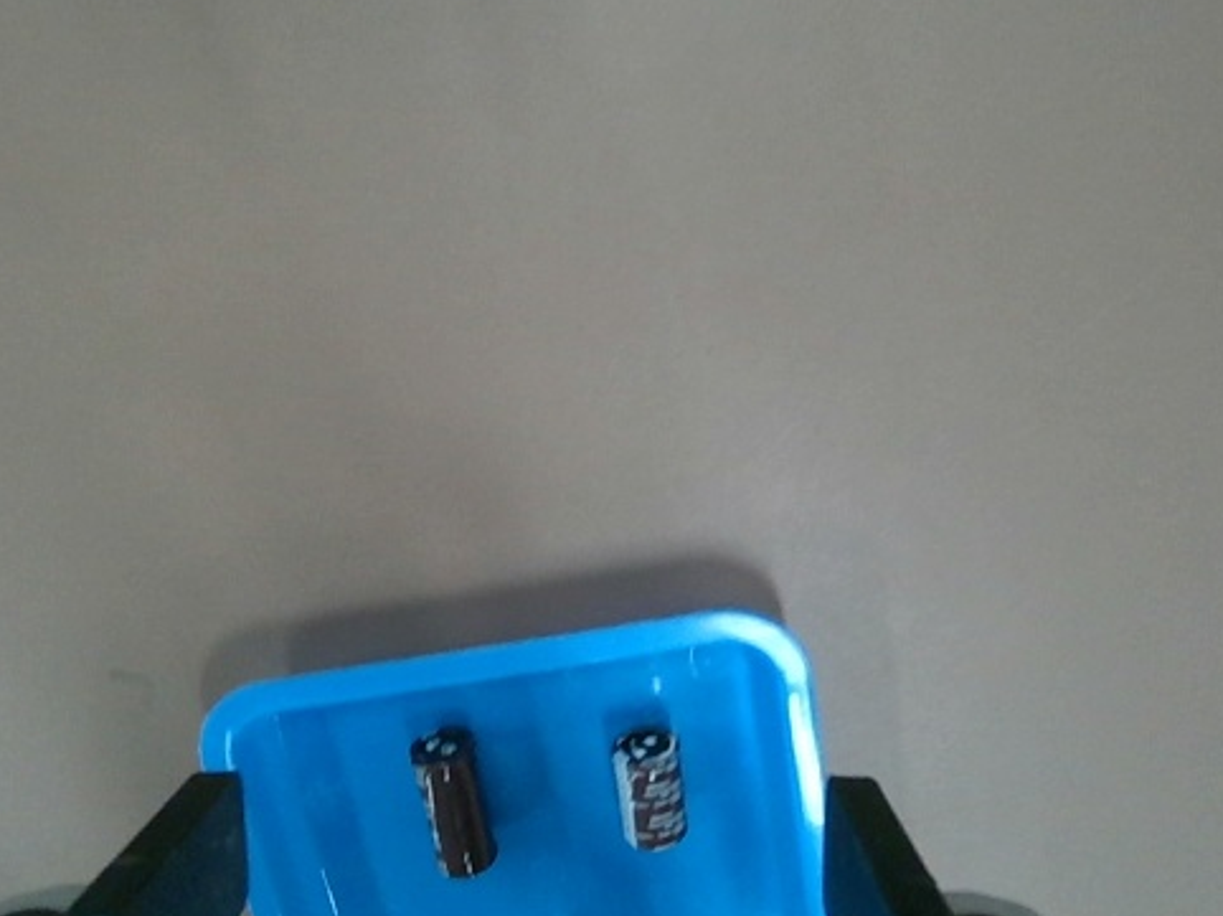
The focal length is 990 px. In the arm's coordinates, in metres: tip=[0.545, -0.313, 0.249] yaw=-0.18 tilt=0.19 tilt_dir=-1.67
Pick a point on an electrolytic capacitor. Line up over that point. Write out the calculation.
Electrolytic capacitor: pixel (445, 757)
Going straight down, the gripper lands at: (560, 436)
Error right in the picture ≈ -0.054 m
Error up in the picture ≈ -0.136 m
Picture right, in the arm's axes = (cos(yaw), sin(yaw)) = (cos(-0.18), sin(-0.18)) = (0.984, -0.179)
Picture up, in the arm's axes = (-sin(yaw), cos(yaw)) = (0.179, 0.984)
Move = error right · picture right + error up · picture up = -0.054 · (0.984, -0.179) + (-0.136) · (0.179, 0.984) = (-0.077, -0.124) m
Goal = tip + move = (0.545, -0.313) + (-0.077, -0.124) = (0.468, -0.437) m
Distance to move = √((-0.077)² + (-0.124)²) = 0.146 m
Lined up before moving (within 0.02 m)? 0.146 ≥ 0.02, so no
